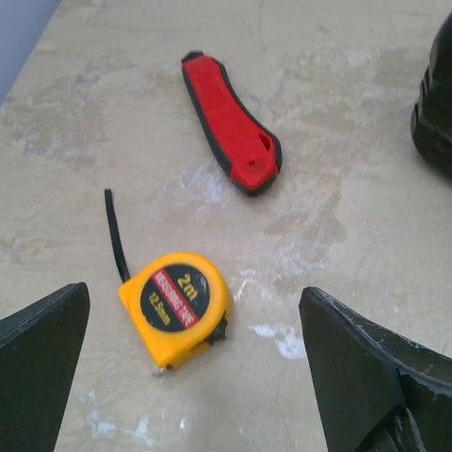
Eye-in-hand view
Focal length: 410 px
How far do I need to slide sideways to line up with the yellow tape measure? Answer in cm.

left by 1.3

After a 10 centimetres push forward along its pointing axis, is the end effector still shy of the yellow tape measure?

no

